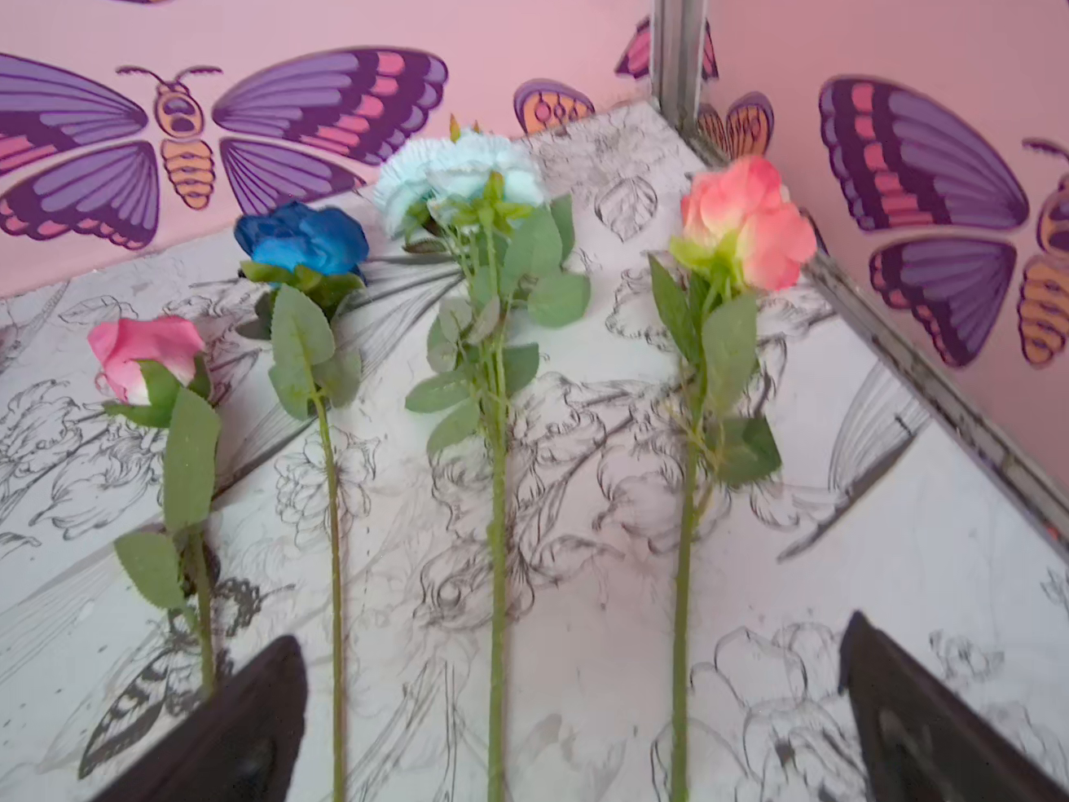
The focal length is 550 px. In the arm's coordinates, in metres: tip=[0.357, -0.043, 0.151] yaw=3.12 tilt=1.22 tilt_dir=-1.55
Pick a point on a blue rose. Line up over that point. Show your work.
Blue rose: at (292, 236)
Going straight down, the gripper lands at: (614, 786)
Offset right in the picture ≈ -0.168 m
Offset up in the picture ≈ 0.237 m
Picture right, in the arm's axes = (cos(yaw), sin(yaw)) = (cos(3.12), sin(3.12)) = (-1.000, 0.022)
Picture up, in the arm's axes = (-sin(yaw), cos(yaw)) = (-0.022, -1.000)
Move = offset right * picture right + offset up * picture up = -0.168 * (-1.000, 0.022) + 0.237 * (-0.022, -1.000) = (0.163, -0.241) m
Goal = tip + move = (0.357, -0.043) + (0.163, -0.241) = (0.520, -0.284) m
Length of the move = sqrt(0.163^2 + (-0.241)^2) = 0.291 m
Lined up before moving (within 0.02 m)? 0.291 >= 0.02, so no
